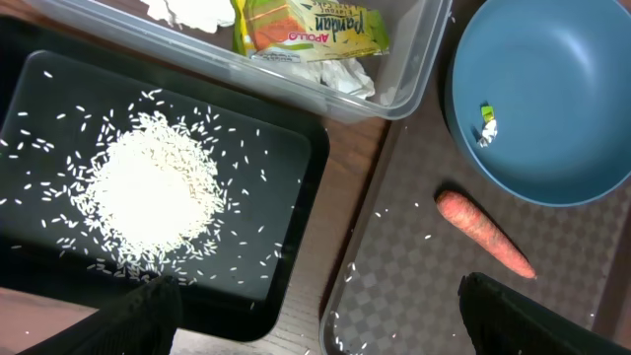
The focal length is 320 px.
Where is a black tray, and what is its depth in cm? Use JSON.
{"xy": [100, 80], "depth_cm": 26.9}
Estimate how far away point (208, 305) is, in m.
0.282
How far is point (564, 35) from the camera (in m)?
0.316
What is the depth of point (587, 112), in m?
0.323
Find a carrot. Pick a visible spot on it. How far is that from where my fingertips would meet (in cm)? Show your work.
Where the fingertips would meet: at (315, 291), depth ≈ 9.5 cm
Carrot: at (458, 210), depth ≈ 28.9 cm
Ahead = object depth − fingertip depth = 28.9 − 9.5 = 19.4 cm
Right of the fingertips ≈ 12.8 cm
Down from the fingertips ≈ -0.5 cm
Distance = √(ahead² + right² + down²) = √(19.4² + 12.8² + (-0.5)²) = 23.2 cm
